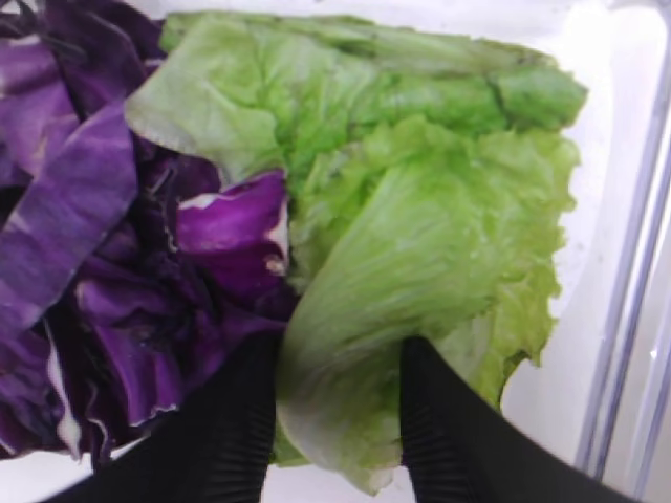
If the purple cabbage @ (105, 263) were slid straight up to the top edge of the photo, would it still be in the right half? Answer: no
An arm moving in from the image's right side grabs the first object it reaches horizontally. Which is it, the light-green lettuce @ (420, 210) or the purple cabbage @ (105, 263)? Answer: the light-green lettuce
